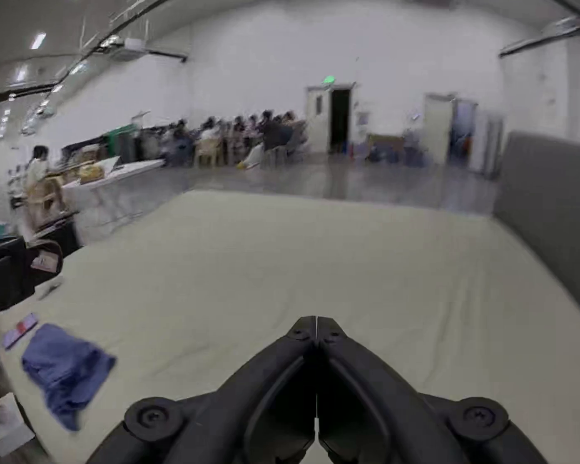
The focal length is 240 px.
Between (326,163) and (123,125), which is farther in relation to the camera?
(123,125)

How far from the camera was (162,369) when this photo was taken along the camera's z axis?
0.393 metres

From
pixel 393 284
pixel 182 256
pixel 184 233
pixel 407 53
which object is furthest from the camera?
pixel 407 53

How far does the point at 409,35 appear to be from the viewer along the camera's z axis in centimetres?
464.3

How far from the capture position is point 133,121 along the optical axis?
858.4 centimetres

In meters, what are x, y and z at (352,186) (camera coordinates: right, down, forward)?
(0.990, -0.729, 3.664)

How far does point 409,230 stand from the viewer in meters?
0.925

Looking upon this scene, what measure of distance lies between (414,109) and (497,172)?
3002 mm

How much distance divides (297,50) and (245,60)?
1789 millimetres

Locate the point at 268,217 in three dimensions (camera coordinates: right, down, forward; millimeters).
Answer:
(-102, -70, 1110)

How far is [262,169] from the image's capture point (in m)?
4.981

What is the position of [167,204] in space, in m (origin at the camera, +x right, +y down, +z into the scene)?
(-0.775, -0.167, 1.366)

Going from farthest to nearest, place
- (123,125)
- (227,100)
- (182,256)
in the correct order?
1. (123,125)
2. (227,100)
3. (182,256)

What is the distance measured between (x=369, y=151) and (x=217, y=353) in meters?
6.622

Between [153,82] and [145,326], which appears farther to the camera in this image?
[153,82]

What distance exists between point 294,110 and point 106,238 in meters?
6.989

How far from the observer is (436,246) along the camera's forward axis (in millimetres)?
792

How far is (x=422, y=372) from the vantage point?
1.185 ft

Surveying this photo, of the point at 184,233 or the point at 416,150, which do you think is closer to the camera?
the point at 184,233

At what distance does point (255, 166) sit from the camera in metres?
5.064

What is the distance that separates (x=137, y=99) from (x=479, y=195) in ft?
40.782

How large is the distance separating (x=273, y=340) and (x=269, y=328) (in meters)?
0.036

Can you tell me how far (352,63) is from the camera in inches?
220.24
